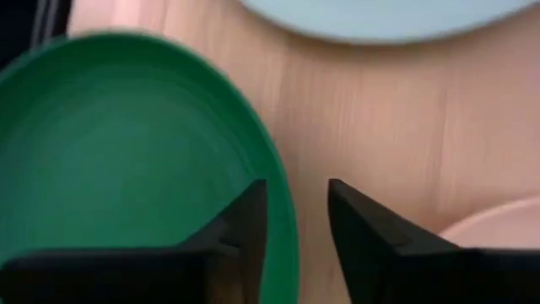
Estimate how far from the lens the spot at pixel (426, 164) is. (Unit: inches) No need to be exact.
6 in

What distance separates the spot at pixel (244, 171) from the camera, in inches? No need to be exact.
6 in

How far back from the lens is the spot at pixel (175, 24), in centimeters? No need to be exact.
19 cm

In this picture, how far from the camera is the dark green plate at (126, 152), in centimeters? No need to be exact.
17 cm

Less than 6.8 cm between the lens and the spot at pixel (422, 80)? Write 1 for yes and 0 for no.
0

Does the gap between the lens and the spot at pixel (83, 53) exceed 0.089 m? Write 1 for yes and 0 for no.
1

